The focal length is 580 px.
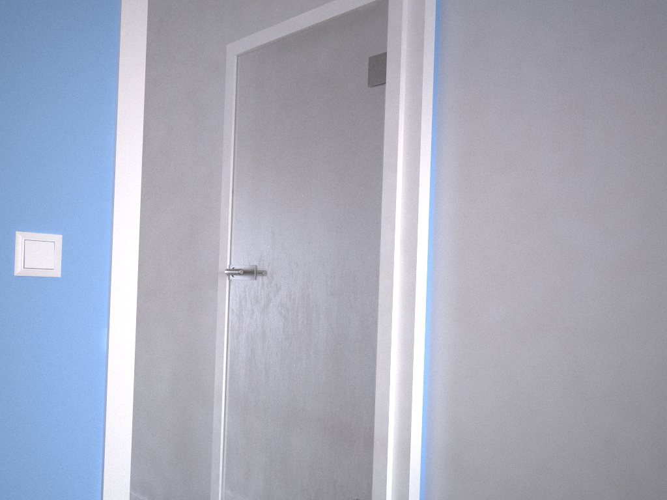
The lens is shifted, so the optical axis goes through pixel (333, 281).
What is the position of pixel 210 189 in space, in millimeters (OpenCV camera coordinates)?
(-618, -464, 2888)

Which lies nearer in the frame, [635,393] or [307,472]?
[635,393]

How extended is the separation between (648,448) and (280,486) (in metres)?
1.31

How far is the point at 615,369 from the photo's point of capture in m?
1.47

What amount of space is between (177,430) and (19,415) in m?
2.09

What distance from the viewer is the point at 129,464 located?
3.87 feet

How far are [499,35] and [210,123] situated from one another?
162cm

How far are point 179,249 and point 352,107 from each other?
1465mm

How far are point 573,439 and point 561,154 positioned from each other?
2.55 feet

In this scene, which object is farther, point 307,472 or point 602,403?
point 307,472

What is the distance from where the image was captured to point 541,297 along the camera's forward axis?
1622 millimetres

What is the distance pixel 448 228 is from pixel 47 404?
49.5 inches

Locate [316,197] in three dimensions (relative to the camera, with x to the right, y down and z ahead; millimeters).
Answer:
(-63, -309, 2116)

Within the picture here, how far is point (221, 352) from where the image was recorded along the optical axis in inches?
96.5

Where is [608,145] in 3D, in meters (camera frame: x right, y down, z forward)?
(0.72, -0.36, 1.50)

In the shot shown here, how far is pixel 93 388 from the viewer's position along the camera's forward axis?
114 centimetres

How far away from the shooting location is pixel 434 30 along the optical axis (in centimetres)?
187

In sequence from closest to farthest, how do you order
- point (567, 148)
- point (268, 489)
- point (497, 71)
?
1. point (567, 148)
2. point (497, 71)
3. point (268, 489)

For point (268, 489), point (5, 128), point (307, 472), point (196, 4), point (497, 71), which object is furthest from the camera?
point (196, 4)

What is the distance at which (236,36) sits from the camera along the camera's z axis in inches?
109

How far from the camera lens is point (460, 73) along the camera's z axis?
1840mm

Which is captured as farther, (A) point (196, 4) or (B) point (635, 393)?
(A) point (196, 4)

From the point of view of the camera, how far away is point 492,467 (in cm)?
172
